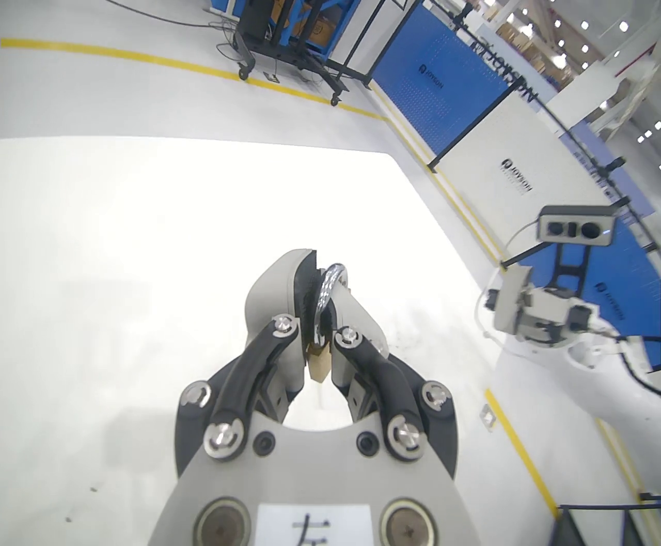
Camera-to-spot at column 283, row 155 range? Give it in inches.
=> 17.5 in
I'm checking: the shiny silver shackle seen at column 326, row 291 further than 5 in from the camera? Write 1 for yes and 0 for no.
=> 0
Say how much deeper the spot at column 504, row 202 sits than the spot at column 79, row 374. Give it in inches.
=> 95.9 in
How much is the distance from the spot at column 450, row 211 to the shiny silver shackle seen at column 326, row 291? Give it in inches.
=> 123.8 in
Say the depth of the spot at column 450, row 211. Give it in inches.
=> 109.8 in
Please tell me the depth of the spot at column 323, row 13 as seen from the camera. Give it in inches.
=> 90.0 in
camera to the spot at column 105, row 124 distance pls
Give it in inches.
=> 41.2 in
